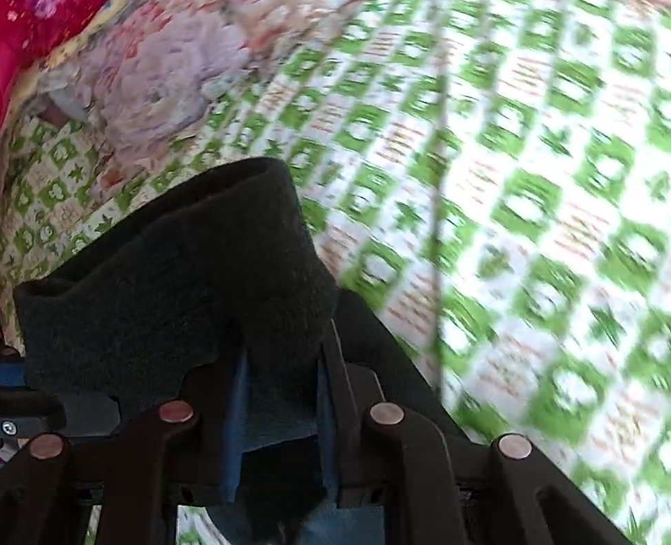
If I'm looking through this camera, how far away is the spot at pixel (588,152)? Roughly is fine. approx. 242 millimetres
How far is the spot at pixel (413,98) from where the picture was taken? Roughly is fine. approx. 324 millimetres
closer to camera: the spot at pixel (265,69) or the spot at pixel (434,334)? the spot at pixel (434,334)
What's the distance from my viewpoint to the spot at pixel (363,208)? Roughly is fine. approx. 316 millimetres
